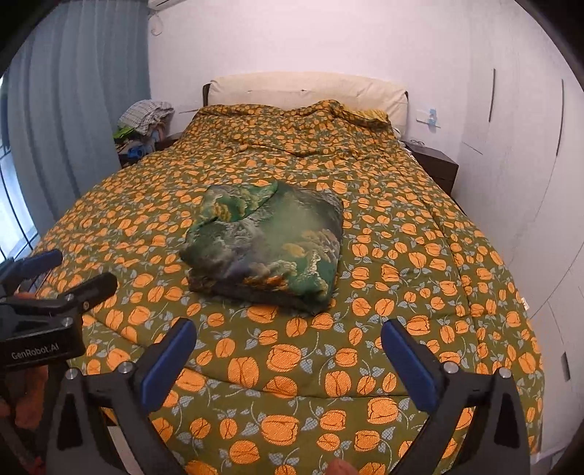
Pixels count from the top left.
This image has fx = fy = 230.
the spot at [370, 354] to the spot at [262, 141] dist (m)	1.302
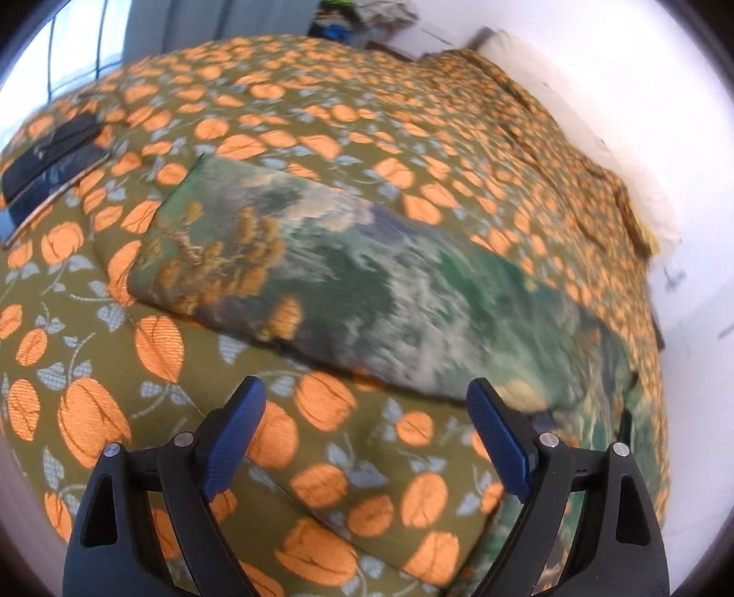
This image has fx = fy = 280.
the spot at [416, 290] to the spot at [338, 295] dist (m)	0.055
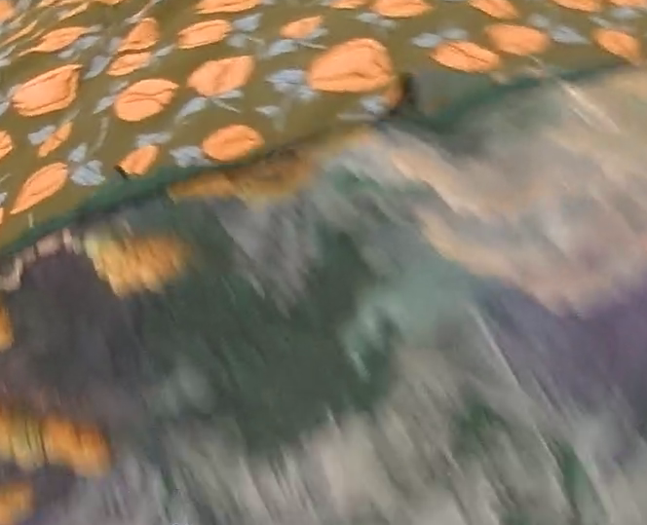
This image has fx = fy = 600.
the spot at [137, 431] to the spot at [196, 343] dist (m)	0.027
